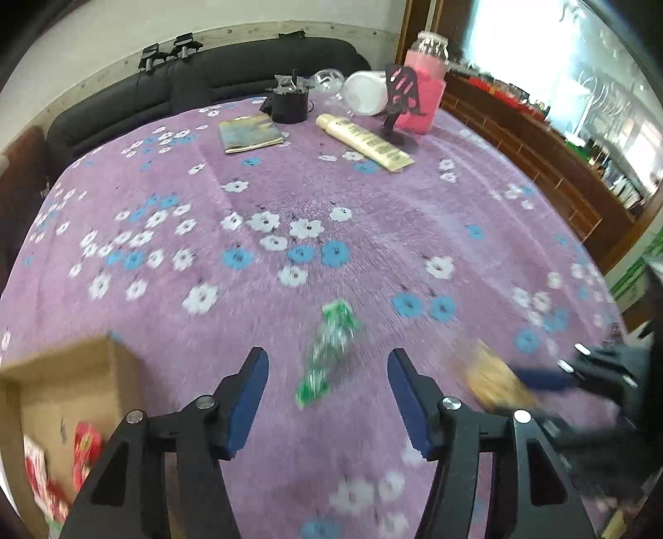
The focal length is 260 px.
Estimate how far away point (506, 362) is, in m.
0.158
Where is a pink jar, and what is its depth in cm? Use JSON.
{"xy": [423, 94], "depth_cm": 27.9}
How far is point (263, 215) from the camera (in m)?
0.210
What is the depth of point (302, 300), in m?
0.173
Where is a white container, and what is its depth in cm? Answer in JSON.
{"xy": [366, 98], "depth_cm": 33.0}
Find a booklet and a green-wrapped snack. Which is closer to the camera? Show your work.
Booklet: at (249, 135), depth: about 29.2 cm
Green-wrapped snack: at (328, 348), depth: about 15.6 cm
Depths: 15.6 < 29.2
Closer to the camera: green-wrapped snack
